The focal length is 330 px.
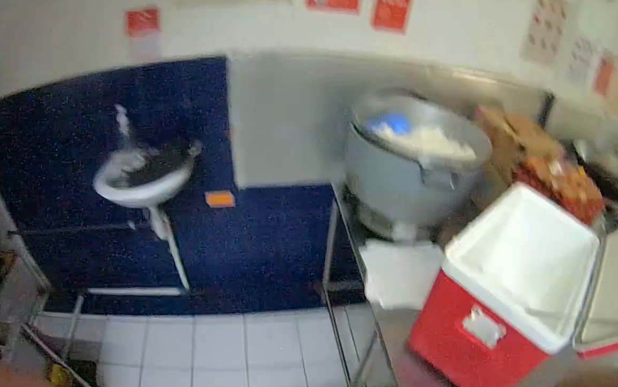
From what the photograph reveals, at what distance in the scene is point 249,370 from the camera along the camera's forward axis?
1.506 m

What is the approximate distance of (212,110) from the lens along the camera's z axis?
1250 millimetres

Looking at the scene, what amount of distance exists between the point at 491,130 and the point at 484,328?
2.855 ft

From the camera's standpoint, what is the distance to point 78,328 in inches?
58.93

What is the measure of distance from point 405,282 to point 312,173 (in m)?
0.695

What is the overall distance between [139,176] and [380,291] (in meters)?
1.003

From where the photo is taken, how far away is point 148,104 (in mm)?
1171

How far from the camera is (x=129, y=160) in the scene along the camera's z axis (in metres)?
1.181

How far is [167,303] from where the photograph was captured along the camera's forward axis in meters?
1.798

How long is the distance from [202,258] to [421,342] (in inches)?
50.04

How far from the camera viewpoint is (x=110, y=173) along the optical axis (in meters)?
1.173

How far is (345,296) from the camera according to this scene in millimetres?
1728

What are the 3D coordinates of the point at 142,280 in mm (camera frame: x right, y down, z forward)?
(-979, 480, 1673)

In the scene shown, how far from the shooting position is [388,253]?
1052mm

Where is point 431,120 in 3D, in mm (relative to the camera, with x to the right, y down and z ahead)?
(476, -294, 1212)

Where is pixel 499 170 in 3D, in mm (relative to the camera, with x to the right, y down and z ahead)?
(713, -98, 1087)

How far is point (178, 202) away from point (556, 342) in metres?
1.521

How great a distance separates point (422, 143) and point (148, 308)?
1.782m
